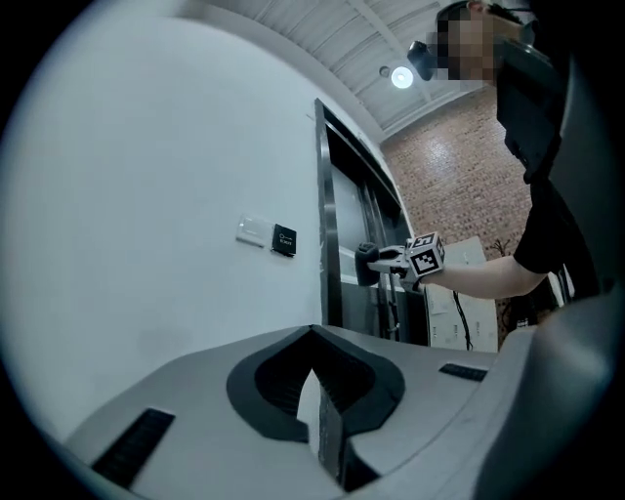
| the surface at [350, 125] vs the surface at [236, 307] closest | The surface at [236, 307]. |
| depth offset the surface at [278, 113] relative to the surface at [372, 259] | 29 cm. |
| the surface at [316, 148] camera depth | 80 cm. |
